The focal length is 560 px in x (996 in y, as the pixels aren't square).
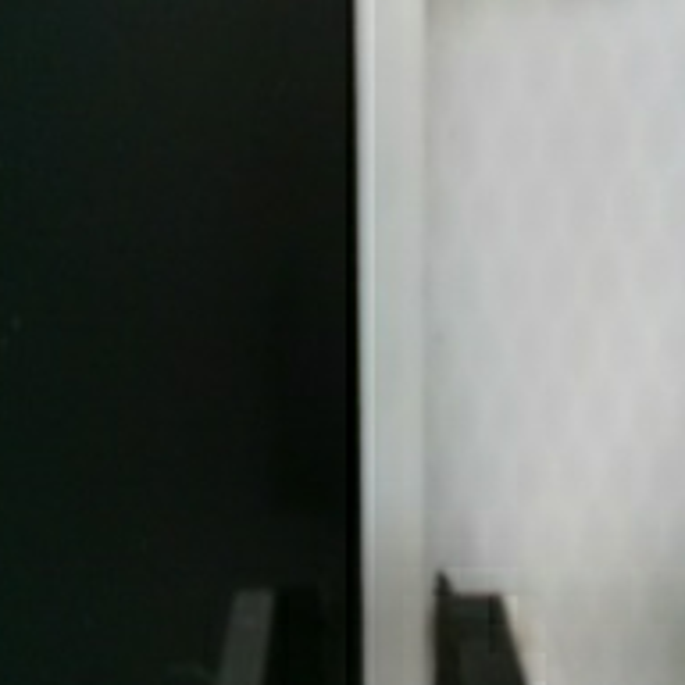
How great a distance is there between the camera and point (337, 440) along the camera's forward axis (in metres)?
0.09

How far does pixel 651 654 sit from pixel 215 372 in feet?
0.24

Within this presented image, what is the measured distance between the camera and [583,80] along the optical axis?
3.09 inches

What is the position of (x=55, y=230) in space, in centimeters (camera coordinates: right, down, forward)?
(-4.3, -1.0, 8.6)

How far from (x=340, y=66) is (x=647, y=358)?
51 mm

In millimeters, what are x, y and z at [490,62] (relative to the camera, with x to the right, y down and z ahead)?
(21, -22, 79)

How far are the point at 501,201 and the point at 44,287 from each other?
0.07 m

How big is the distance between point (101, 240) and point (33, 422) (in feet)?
0.07

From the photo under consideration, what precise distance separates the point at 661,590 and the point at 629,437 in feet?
0.05

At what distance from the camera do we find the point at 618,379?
0.08 meters

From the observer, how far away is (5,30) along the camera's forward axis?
8.3 centimetres

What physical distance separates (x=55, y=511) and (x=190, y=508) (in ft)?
0.07

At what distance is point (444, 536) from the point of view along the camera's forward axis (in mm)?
87

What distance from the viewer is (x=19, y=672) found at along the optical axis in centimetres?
9.6

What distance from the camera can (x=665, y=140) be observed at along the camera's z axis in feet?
0.26

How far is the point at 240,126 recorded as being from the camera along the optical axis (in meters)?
0.08

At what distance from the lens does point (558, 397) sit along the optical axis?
3.32 inches

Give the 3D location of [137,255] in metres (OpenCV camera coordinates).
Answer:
(-0.031, -0.007, 0.086)
